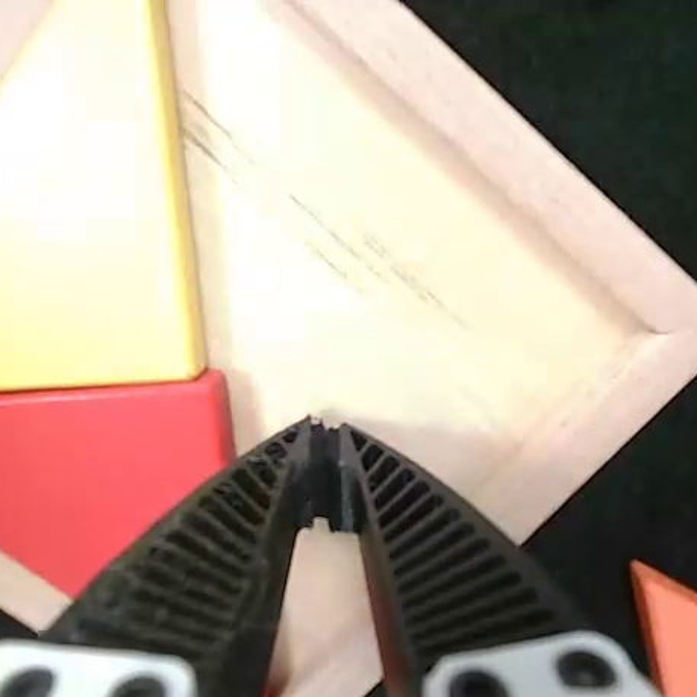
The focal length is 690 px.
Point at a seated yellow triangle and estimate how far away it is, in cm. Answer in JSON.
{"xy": [46, 273], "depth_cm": 11.2}
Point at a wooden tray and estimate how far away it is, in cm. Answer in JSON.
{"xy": [418, 279], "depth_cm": 11.6}
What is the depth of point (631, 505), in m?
0.129
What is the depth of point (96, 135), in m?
0.108
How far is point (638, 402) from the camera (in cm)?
11.7
